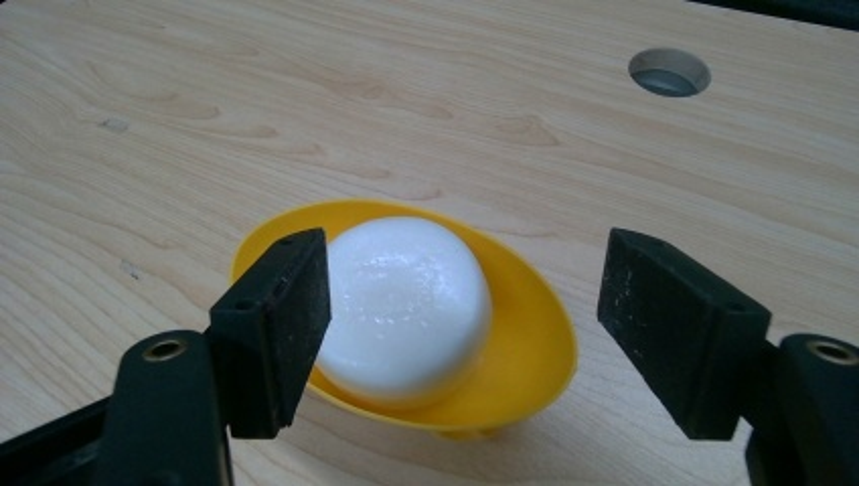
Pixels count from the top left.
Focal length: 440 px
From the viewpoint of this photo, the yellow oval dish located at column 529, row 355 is 6.0 inches away.
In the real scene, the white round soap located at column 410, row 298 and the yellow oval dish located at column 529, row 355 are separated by 1.8 inches, point to point.
